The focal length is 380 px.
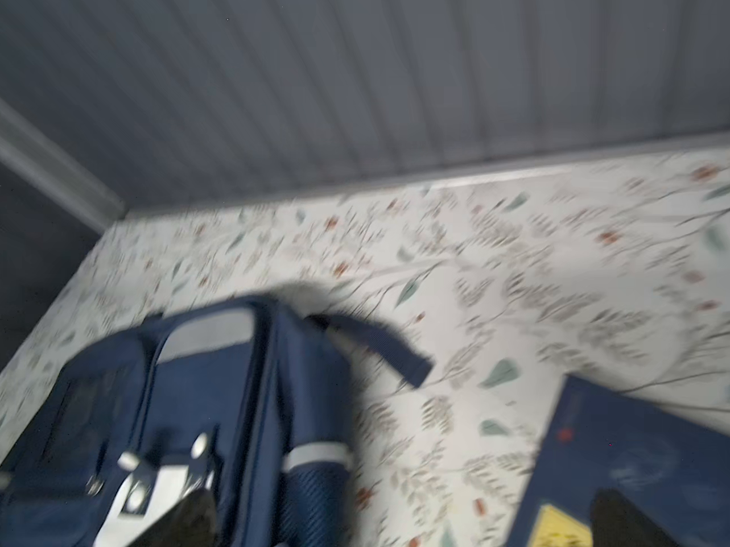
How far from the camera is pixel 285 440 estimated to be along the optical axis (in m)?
0.269

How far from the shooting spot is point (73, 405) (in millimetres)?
406

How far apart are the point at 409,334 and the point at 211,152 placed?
41.5 centimetres

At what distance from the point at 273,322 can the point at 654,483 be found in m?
0.284

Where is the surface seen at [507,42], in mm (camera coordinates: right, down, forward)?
(128, -192, 337)

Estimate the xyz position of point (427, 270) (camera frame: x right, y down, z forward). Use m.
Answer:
(0.062, -0.002, 0.366)

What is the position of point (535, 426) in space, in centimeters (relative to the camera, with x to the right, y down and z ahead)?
(11.8, 9.9, 24.9)

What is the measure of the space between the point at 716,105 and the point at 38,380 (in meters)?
0.828

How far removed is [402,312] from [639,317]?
0.189m

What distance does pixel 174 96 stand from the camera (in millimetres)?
520

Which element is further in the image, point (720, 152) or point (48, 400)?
point (48, 400)

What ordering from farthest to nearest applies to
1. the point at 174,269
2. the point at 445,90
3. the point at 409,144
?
the point at 174,269
the point at 409,144
the point at 445,90

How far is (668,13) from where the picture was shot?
0.279 metres

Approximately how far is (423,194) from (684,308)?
264 mm

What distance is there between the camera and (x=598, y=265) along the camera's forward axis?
29.0 centimetres

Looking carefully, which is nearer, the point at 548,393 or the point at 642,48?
the point at 548,393

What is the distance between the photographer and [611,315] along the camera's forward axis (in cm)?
26.4

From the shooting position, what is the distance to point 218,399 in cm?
31.1

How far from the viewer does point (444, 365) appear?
0.303 m

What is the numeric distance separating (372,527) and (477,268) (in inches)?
8.30

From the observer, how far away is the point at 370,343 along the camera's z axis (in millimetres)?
345

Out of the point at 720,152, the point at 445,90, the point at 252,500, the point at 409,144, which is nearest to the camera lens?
the point at 252,500
